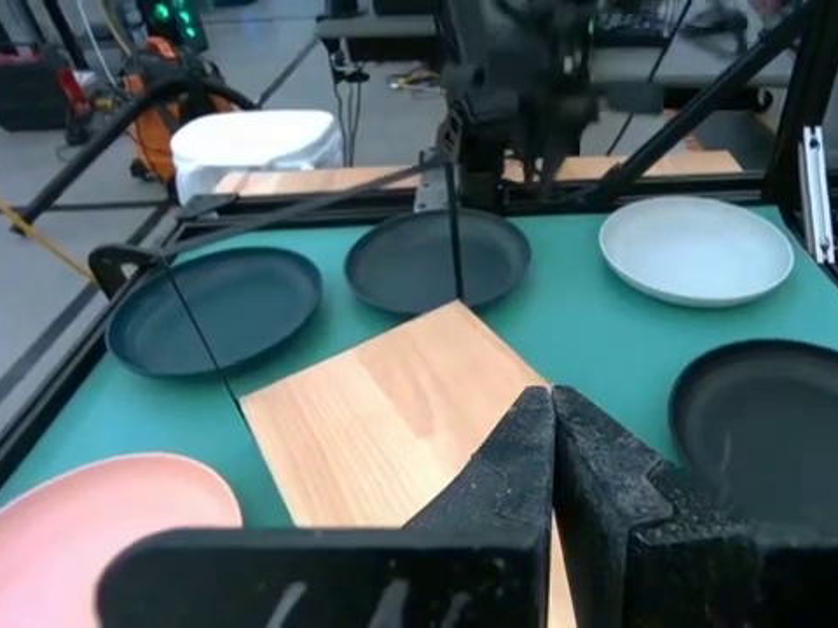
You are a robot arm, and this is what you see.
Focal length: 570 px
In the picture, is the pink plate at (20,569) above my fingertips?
No
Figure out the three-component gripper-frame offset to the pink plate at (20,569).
Left 0.320 meters, down 0.219 meters and forward 0.186 meters
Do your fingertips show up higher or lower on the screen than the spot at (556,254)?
Lower
